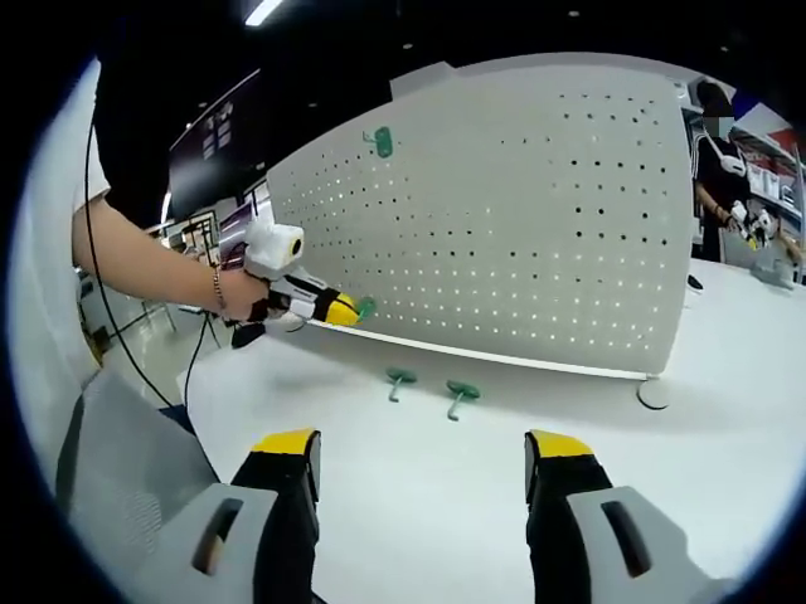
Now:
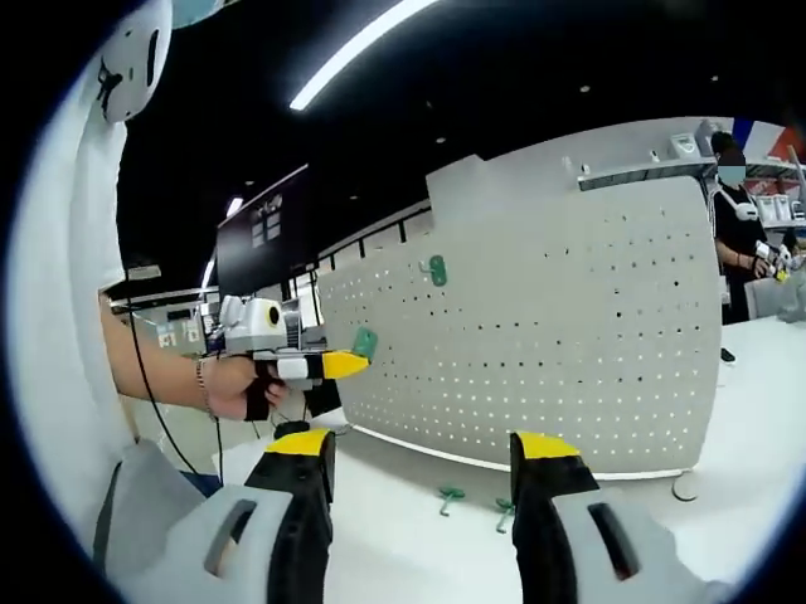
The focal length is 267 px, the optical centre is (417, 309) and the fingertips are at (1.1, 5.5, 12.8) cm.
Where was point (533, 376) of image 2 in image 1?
[484, 267]
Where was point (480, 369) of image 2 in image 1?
[429, 257]
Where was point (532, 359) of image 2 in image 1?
[483, 249]
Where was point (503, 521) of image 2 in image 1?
[454, 407]
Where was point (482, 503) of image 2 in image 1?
[434, 389]
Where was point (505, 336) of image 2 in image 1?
[455, 224]
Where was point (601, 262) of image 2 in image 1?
[561, 154]
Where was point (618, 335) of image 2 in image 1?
[578, 232]
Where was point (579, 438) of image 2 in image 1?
[534, 337]
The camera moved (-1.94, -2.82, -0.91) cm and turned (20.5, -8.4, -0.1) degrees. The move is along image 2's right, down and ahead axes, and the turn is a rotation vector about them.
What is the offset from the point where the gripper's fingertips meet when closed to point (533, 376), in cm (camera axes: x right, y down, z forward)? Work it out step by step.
Same point in image 1: (484, 267)
Lens distortion: too large to triangulate
Estimated depth ≈ 30.9 cm
Right of the camera ≈ 14.6 cm
Down from the camera ≈ 8.6 cm
From the fingertips = (right, down, depth) - fingertips = (14.6, 8.6, 30.9) - (1.1, 5.5, 12.8) = (13.5, 3.1, 18.1) cm
Would closing now pinch that exact spot? no
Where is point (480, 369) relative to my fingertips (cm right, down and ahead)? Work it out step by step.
Same point in image 1: (429, 257)
Lens distortion: too large to triangulate
Estimated depth ≈ 35.7 cm
Right of the camera ≈ 8.7 cm
Down from the camera ≈ 8.3 cm
From the fingertips = (right, down, depth) - fingertips = (8.7, 8.3, 35.7) - (1.1, 5.5, 12.8) = (7.6, 2.8, 22.9) cm
Would closing now pinch that exact spot? no
